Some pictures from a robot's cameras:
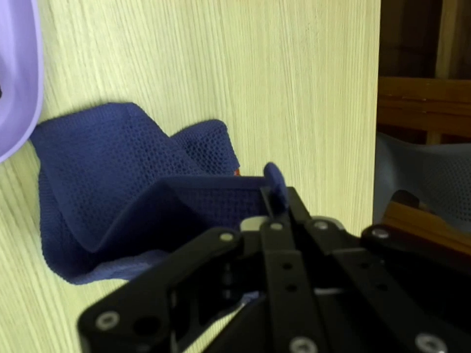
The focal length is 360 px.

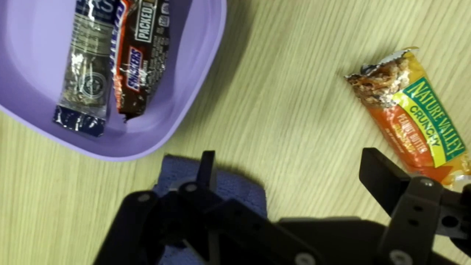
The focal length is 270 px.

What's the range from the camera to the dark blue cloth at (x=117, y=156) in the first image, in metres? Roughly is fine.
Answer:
roughly 0.31 m
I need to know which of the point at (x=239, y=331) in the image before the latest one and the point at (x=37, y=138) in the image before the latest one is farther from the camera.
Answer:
the point at (x=37, y=138) in the image before the latest one
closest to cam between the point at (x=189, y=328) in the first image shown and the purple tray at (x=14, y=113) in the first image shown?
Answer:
the point at (x=189, y=328) in the first image shown
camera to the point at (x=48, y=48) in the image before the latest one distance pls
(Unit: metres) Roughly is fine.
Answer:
roughly 0.27 m
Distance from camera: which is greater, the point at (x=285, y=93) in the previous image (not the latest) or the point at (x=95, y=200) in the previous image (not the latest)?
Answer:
the point at (x=285, y=93) in the previous image (not the latest)
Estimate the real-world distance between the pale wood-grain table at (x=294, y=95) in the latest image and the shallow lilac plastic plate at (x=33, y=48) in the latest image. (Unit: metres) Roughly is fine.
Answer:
roughly 0.22 m
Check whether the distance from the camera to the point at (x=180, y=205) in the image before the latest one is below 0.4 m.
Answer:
yep
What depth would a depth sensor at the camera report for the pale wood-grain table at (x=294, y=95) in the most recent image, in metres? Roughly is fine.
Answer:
roughly 0.22 m
